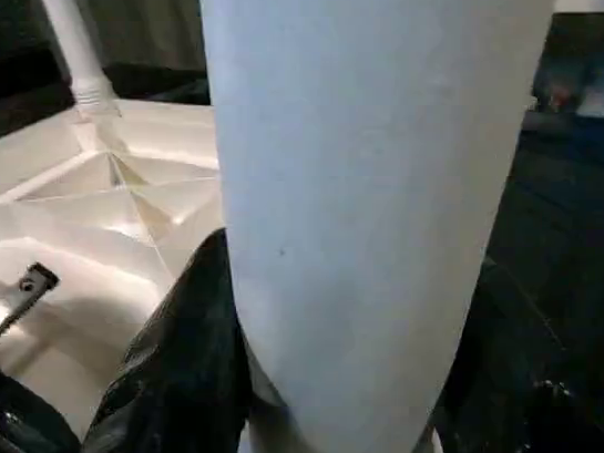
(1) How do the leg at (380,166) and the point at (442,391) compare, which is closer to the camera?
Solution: The leg at (380,166).
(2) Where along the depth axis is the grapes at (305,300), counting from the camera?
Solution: The camera can't see the grapes from here.
